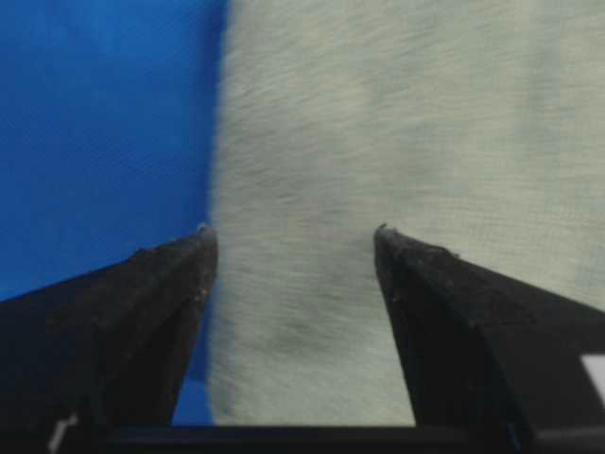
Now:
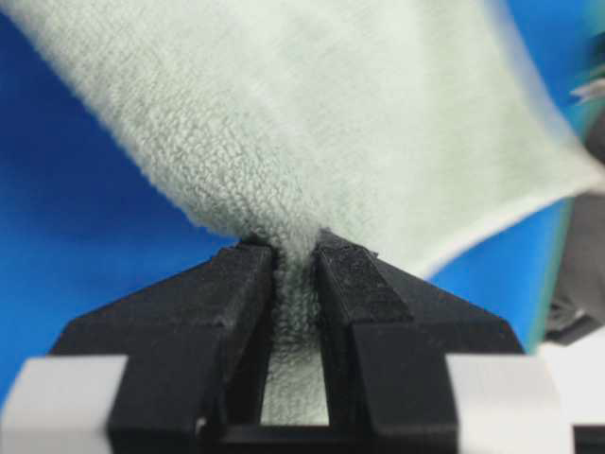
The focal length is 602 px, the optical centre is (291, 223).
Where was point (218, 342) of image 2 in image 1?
on the gripper
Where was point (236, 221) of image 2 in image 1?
moved
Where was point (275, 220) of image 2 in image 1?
moved
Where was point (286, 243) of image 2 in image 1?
moved
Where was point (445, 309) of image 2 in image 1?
on the gripper
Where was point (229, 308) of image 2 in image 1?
on the gripper
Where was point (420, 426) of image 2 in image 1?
on the gripper
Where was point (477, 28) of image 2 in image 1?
out of view
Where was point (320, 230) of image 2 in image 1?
moved
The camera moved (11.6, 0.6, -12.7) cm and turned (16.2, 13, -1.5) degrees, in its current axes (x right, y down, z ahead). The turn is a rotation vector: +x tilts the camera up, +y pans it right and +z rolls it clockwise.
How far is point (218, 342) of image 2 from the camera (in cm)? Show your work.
In image 1: it moves with the camera, so can't triangulate
Depth ≈ 8.5 cm
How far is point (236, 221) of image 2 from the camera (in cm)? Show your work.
In image 1: it moved, so can't triangulate
Depth ≈ 13.9 cm
